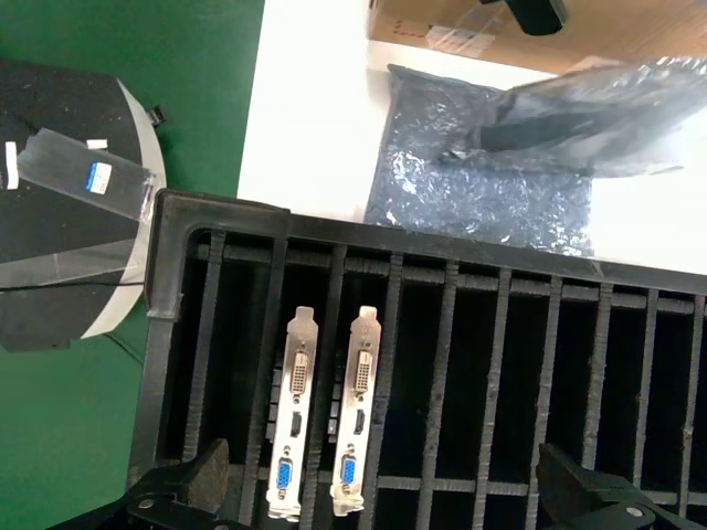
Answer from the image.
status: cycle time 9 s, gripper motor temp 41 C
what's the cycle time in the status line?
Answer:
The cycle time is 9 s.
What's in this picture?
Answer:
A black slotted bin holds two cards with metal brackets, with plastic bags and a cardboard box on a white surface behind it and a green surface to the left.
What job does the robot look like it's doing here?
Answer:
Picking or placing cards in a slotted bin
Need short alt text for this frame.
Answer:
Two cards in a slotted black bin
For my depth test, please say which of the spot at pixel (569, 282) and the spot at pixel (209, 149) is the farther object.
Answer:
The spot at pixel (209, 149)
